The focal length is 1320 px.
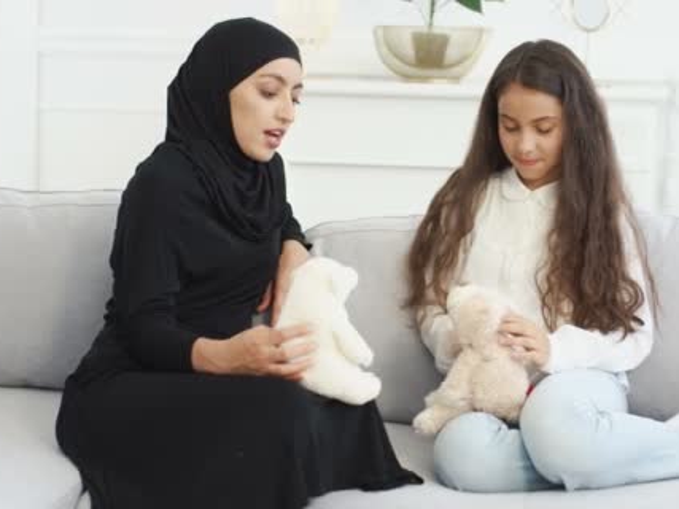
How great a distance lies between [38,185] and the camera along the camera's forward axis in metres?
3.77

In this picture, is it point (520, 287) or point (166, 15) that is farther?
point (166, 15)

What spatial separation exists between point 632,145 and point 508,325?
4.75 ft

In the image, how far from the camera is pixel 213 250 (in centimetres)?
208

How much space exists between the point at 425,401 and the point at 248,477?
1.45ft

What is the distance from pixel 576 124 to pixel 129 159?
1.87 m

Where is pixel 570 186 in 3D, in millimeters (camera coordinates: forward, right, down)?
(2178, 382, -112)

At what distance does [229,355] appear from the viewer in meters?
1.90

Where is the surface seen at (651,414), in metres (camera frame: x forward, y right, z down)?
(2.15, 0.51, 0.26)

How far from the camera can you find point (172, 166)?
2.08m

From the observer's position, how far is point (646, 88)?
333 centimetres

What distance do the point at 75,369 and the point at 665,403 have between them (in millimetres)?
981

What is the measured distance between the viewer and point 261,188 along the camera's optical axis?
86.6 inches

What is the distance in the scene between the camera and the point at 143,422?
6.20 feet

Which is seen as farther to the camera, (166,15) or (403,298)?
(166,15)

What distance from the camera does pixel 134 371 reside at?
2011 mm

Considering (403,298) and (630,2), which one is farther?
(630,2)

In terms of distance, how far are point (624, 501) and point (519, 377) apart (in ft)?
0.91

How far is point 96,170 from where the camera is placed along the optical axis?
3.76 meters

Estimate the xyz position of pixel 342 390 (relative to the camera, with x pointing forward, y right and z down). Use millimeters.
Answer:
(1896, 5, 195)

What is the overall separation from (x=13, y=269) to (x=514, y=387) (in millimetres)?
905
